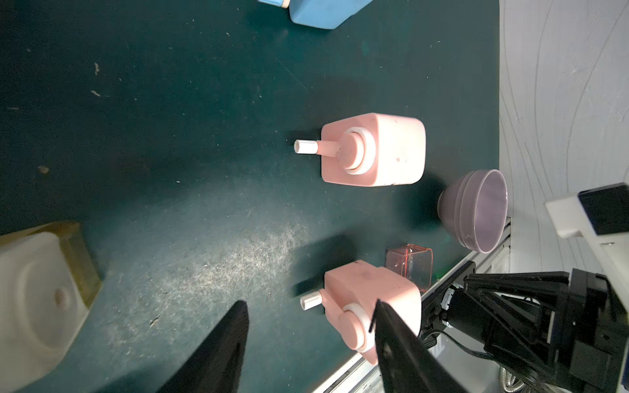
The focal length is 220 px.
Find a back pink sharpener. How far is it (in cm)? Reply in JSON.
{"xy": [359, 283], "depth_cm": 21.2}
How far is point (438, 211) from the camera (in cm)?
35.0
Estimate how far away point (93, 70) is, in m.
0.132
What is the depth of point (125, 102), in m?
0.141
